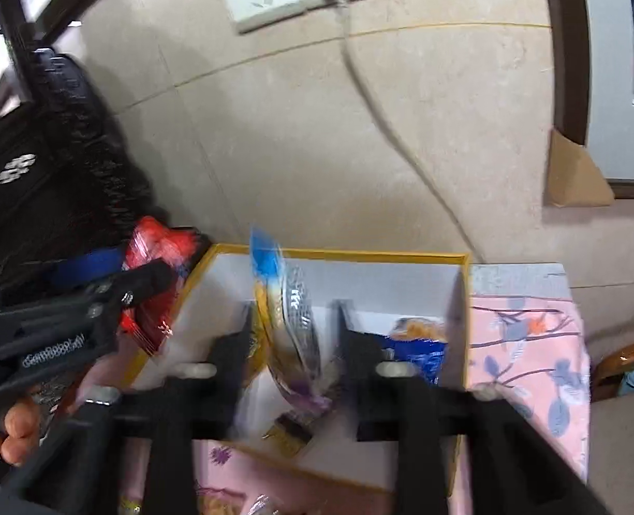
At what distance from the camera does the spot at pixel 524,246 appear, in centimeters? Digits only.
39.6
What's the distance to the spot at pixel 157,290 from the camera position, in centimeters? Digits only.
15.4
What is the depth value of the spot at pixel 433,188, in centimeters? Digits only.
37.9
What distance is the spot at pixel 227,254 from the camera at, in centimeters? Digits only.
42.7
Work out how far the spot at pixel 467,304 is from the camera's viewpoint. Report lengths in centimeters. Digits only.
26.4
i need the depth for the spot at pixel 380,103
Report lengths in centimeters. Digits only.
32.0
